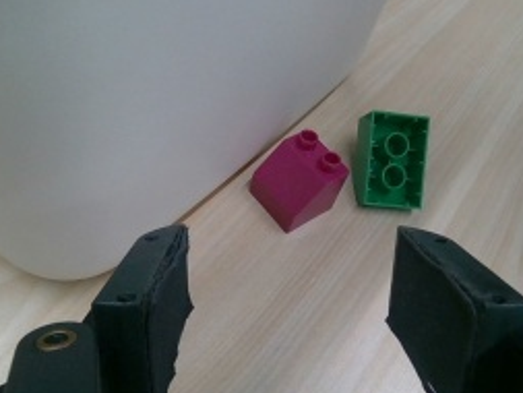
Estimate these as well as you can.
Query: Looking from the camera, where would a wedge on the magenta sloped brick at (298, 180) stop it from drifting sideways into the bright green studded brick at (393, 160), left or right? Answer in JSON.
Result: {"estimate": "right"}
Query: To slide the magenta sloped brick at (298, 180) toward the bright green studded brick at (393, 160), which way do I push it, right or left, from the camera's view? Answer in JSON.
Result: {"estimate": "right"}
